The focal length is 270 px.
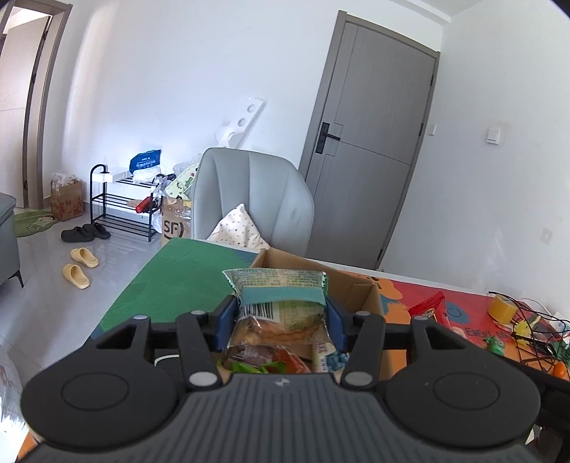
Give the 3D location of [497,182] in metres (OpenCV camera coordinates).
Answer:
(1.016, -0.263, 0.918)

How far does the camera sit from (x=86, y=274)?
1289mm

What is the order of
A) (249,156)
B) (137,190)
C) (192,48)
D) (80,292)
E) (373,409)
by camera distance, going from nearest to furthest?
(373,409)
(249,156)
(80,292)
(192,48)
(137,190)

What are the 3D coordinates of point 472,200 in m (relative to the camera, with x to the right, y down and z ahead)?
(0.988, -0.195, 1.098)

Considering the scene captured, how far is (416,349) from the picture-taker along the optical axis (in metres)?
0.071

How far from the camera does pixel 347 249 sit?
2063 mm

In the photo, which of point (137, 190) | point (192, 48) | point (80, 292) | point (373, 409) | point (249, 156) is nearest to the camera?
point (373, 409)

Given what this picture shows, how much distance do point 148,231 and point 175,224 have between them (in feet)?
1.090

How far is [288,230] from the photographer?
96.6 centimetres

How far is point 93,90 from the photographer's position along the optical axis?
1545 millimetres

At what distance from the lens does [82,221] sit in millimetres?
1760

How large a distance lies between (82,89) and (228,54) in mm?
1350

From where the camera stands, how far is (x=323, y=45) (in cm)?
147.6

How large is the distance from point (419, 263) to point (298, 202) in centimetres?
102.8

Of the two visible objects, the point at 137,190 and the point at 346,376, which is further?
the point at 137,190

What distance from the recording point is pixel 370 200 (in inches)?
75.05

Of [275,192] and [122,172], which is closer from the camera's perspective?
[275,192]

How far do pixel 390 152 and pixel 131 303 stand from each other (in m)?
1.910

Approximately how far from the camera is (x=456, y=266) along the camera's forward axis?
1.149 meters

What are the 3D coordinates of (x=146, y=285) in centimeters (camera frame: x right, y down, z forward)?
(-19.8, 6.9, 35.3)

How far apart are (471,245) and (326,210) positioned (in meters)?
1.095

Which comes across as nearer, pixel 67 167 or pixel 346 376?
pixel 346 376

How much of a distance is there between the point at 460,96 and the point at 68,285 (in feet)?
8.682
